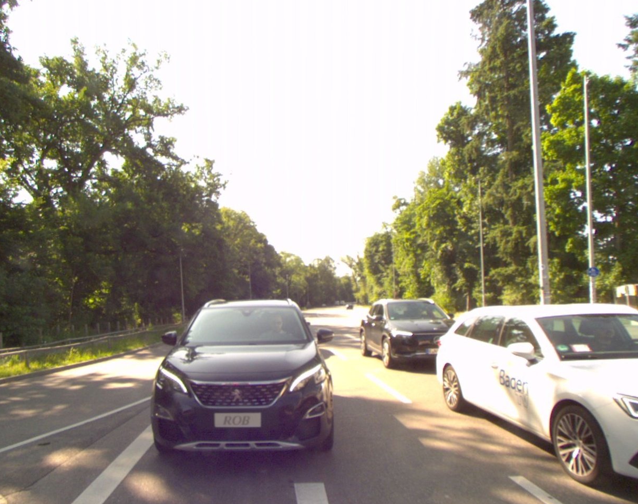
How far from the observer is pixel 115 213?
29.3 metres

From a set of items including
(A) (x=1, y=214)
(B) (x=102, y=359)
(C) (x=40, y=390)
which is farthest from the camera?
(A) (x=1, y=214)

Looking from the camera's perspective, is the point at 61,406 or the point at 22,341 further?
the point at 22,341

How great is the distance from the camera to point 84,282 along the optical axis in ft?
112

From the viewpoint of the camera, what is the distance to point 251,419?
4.08 metres

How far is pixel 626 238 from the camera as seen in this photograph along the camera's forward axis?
3337cm

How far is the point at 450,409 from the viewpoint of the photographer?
659cm

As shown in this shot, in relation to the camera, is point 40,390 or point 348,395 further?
point 40,390

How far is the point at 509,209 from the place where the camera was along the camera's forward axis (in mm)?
40835

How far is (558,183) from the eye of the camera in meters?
35.2

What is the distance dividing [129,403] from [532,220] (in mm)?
41916

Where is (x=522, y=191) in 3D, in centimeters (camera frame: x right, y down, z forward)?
(1387, -399, 3651)

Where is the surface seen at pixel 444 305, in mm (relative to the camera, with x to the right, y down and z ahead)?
(12978, 5942, 53064)

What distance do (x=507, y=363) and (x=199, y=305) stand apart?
178 feet

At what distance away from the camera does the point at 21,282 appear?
20.0 meters

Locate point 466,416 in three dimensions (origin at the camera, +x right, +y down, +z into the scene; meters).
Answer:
(1.85, 2.15, 6.26)

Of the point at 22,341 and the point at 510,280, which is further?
the point at 510,280

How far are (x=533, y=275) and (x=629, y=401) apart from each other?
43789 mm

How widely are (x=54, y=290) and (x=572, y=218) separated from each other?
32669 millimetres

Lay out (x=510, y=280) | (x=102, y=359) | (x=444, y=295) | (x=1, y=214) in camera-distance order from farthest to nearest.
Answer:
(x=444, y=295)
(x=510, y=280)
(x=1, y=214)
(x=102, y=359)

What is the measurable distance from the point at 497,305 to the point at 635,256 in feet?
49.5

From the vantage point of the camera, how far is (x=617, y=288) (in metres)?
32.2

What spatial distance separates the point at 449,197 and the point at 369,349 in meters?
46.6
